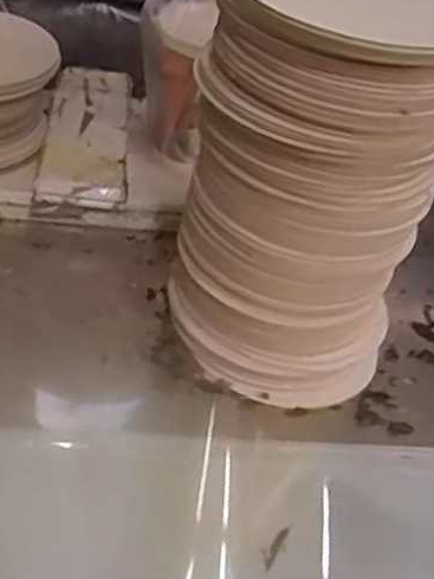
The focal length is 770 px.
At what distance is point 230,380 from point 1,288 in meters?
0.185

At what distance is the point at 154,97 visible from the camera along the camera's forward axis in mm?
664

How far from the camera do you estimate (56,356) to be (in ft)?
1.736

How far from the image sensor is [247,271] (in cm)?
48.2

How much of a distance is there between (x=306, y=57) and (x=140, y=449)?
250mm

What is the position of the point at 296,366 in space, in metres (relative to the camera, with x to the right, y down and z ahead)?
(0.052, 0.051, 0.520)

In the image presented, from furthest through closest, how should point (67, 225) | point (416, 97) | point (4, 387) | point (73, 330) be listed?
point (67, 225)
point (73, 330)
point (4, 387)
point (416, 97)

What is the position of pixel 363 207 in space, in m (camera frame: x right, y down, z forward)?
(0.082, -0.046, 0.435)

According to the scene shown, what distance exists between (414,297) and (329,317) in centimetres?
15.9

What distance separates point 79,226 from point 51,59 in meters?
0.146

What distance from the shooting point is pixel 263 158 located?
42.2 cm

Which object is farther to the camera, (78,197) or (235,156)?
(78,197)

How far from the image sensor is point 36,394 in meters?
0.495

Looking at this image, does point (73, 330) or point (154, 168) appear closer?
point (73, 330)

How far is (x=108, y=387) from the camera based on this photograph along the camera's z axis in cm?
51.6

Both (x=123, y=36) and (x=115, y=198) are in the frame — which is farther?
(x=123, y=36)

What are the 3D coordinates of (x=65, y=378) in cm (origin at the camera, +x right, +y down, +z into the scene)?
(-10.2, 6.0, 51.6)

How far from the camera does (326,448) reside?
49.5cm

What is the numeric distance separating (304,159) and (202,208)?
0.330ft

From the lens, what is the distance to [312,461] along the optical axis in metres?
0.481

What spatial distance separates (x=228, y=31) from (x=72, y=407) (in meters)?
0.252

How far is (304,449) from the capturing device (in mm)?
491

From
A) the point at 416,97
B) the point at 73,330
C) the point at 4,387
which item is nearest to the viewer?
the point at 416,97
